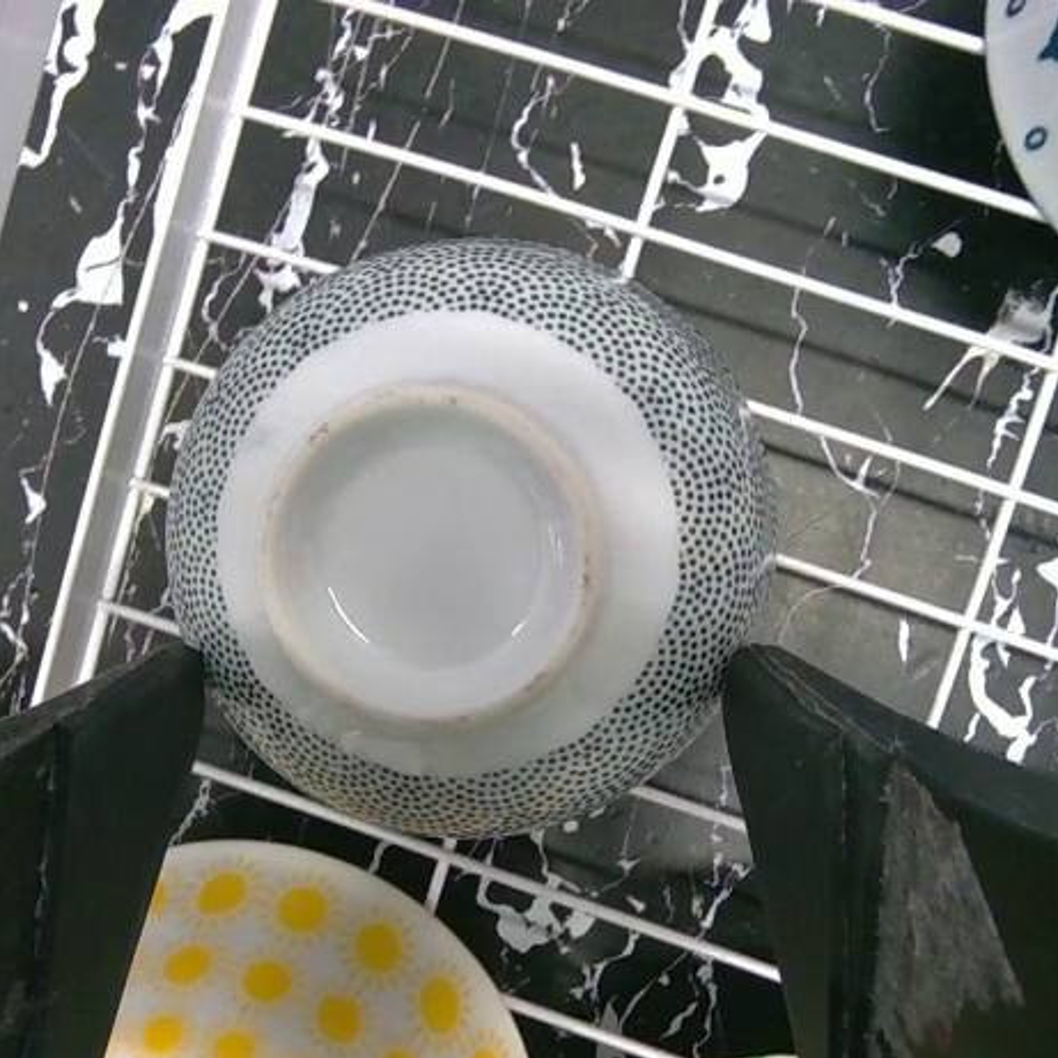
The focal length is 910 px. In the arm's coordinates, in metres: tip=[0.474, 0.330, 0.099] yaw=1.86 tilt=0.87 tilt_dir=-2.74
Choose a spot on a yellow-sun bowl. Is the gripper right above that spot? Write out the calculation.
Yellow-sun bowl: at (292, 985)
Where the gripper would land: (464, 660)
Gap right in the picture: about -0.032 m
Gap up in the picture: about -0.059 m
Picture right, in the arm's axes = (cos(yaw), sin(yaw)) = (cos(1.86), sin(1.86)) = (-0.285, 0.958)
Picture up, in the arm's axes = (-sin(yaw), cos(yaw)) = (-0.958, -0.285)
Move = gap right * picture right + gap up * picture up = -0.032 * (-0.285, 0.958) + (-0.059) * (-0.958, -0.285) = (0.066, -0.014) m
Target = tip + move = (0.474, 0.330) + (0.066, -0.014) = (0.540, 0.316) m
Distance to move = sqrt(0.066^2 + (-0.014)^2) = 0.067 m
Lined up (within 0.02 m)? 0.067 >= 0.02, so no
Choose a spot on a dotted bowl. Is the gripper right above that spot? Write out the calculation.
Dotted bowl: at (467, 540)
Where the gripper would land: (464, 660)
Gap right in the picture: about 0.003 m
Gap up in the picture: about 0.020 m
Picture right, in the arm's axes = (cos(yaw), sin(yaw)) = (cos(1.86), sin(1.86)) = (-0.285, 0.958)
Picture up, in the arm's axes = (-sin(yaw), cos(yaw)) = (-0.958, -0.285)
Move = gap right * picture right + gap up * picture up = 0.003 * (-0.285, 0.958) + 0.020 * (-0.958, -0.285) = (-0.020, -0.003) m
Target = tip + move = (0.474, 0.330) + (-0.020, -0.003) = (0.454, 0.327) m
Distance to move = sqrt((-0.020)^2 + (-0.003)^2) = 0.02022 m
Lined up (within 0.02 m)? 0.02022 >= 0.02, so no
